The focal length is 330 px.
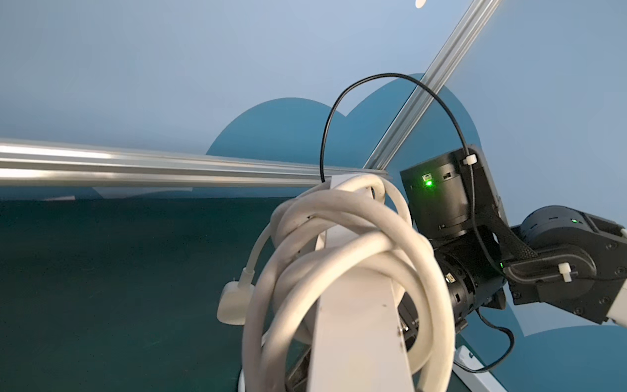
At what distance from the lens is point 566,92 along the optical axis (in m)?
0.53

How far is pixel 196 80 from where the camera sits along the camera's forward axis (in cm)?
42.0

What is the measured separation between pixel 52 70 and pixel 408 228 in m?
0.38

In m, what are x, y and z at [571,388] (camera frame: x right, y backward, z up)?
(0.467, -0.531, -0.325)

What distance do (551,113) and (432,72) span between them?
0.23 metres

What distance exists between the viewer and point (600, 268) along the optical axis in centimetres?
20.0

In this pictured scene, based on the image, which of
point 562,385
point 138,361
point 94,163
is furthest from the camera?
point 562,385

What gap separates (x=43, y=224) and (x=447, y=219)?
0.40 meters

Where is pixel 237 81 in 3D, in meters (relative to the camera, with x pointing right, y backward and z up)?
(-0.092, -0.447, 0.135)

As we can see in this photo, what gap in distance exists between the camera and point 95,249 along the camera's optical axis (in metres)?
0.39

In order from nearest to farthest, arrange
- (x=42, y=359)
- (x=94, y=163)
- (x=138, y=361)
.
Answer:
(x=42, y=359) < (x=138, y=361) < (x=94, y=163)

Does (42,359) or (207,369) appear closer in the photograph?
(42,359)

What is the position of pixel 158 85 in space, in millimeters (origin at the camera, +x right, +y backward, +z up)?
(-167, -402, 114)

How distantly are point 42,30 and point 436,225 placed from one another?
1.185 feet

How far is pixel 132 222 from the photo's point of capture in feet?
1.41

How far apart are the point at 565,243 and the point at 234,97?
40.3 cm

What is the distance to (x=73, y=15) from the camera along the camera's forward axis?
1.056ft

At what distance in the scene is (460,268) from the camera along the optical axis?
0.24 m

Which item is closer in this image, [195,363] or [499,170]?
[195,363]

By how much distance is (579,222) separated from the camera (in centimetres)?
21.2

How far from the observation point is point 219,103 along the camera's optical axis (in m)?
0.46

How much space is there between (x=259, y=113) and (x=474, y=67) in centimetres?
43.9

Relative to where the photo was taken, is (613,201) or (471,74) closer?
(613,201)
